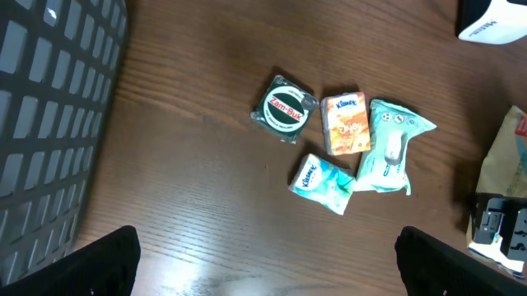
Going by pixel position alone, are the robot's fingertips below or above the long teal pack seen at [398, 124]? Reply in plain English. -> The robot's fingertips appear below the long teal pack seen at [398, 124] in the picture.
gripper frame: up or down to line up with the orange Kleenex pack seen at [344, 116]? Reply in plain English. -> For pointing at the orange Kleenex pack seen at [344, 116], the required vertical shift in the gripper frame is down.
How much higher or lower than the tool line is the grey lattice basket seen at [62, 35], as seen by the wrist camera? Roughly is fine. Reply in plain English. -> On the wrist cam picture, the grey lattice basket is away from where the fingers aim, vertically, by 62 mm up.
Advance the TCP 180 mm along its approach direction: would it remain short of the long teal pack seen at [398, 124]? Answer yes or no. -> yes
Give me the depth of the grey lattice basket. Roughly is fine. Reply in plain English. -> As far as I can tell, the grey lattice basket is 176 mm from the camera.
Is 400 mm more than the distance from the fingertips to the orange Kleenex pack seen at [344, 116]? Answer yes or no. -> yes
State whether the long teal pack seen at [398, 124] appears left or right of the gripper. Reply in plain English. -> Aligning the TCP with the long teal pack seen at [398, 124] requires a shift to the right.
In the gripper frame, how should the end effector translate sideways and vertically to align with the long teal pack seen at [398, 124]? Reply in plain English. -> The sideways and vertical offset from the gripper's axis to the long teal pack seen at [398, 124] is 167 mm right and 48 mm down.
